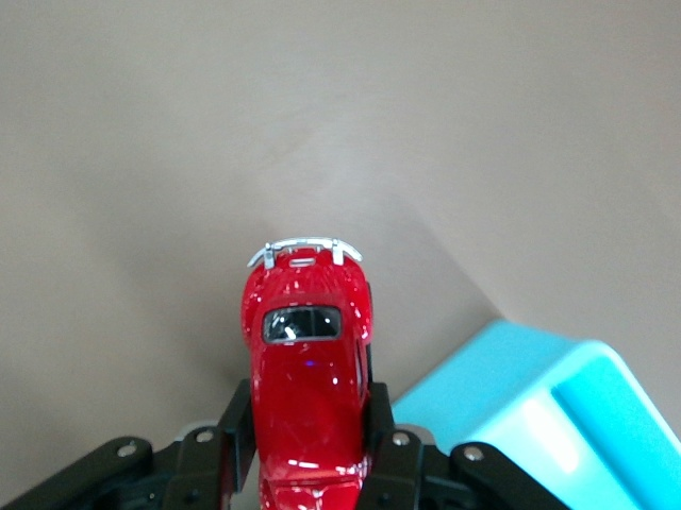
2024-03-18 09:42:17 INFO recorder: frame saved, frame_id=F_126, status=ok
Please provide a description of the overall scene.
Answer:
A glossy red toy car with a silver bumper is positioned between black gripper jaws at the bottom of the view. A bright light-blue object with rounded edges lies to the right. The background is a plain, greyish-beige surface with soft shadows.
What depth does the camera see the spot at [255, 34] at? (Unit: m) Use a full sentence.
Answer:
The spot at [255, 34] sits 0.27 m from the camera.
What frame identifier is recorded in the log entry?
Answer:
F_126
Answer this for the image: the spot at [457, 79] closer to the camera than the red beetle toy near [306, 373]? (yes/no)
Answer:
No.
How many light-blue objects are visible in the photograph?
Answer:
One.
Looking at this photo, what's the depth of the spot at [66, 346]? (Unit: m) Use a full sentence.
Answer:
The spot at [66, 346] sits 0.27 m from the camera.
